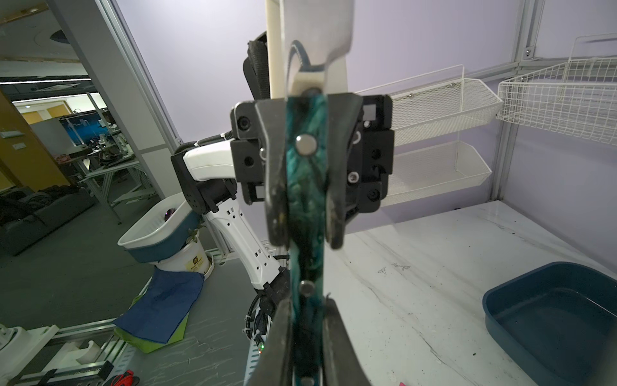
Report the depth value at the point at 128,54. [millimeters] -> The depth is 565 millimeters.
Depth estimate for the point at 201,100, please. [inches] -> It's 24.9 inches away.
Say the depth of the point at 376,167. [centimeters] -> 14.4 centimeters, roughly.
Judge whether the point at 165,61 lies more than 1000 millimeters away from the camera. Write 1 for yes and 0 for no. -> 0
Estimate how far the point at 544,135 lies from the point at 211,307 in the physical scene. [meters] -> Best guess: 1.048 meters.
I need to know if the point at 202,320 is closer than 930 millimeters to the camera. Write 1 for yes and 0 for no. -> 1
